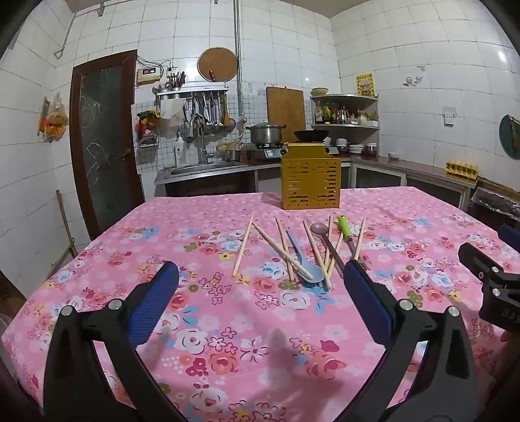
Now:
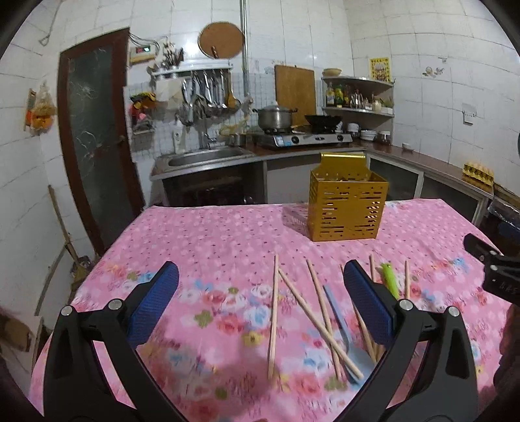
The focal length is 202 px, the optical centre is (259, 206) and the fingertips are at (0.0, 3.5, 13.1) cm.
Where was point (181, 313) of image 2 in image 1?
[174, 245]
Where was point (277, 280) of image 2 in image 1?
[249, 227]
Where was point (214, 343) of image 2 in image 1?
[196, 259]
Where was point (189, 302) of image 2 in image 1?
[181, 240]
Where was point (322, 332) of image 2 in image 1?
[280, 252]
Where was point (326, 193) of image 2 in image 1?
[289, 168]
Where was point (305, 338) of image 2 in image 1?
[266, 256]
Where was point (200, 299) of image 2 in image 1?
[190, 238]
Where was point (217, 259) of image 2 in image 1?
[207, 220]
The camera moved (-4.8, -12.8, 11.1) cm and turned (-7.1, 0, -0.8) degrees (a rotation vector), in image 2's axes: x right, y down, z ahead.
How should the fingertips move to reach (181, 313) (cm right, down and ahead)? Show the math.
Same point in image 1: (174, 245)
Lens distortion: too large to triangulate
Estimated depth ~ 24.6 cm
Right of the camera ~ -11.3 cm
Down from the camera ~ 15.5 cm
From the fingertips = (right, down, depth) - fingertips = (-11.3, 15.5, 24.6) - (0.0, 3.5, 13.1) = (-11.3, 12.0, 11.5) cm
Between the fingers? no
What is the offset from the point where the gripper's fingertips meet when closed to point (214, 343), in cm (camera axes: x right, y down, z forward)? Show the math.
Same point in image 1: (196, 259)
Lens distortion: too large to triangulate
Estimated depth ~ 20.7 cm
Right of the camera ~ -5.7 cm
Down from the camera ~ 17.3 cm
From the fingertips = (right, down, depth) - fingertips = (-5.7, 17.3, 20.7) - (0.0, 3.5, 13.1) = (-5.7, 13.8, 7.6) cm
Between the fingers? no
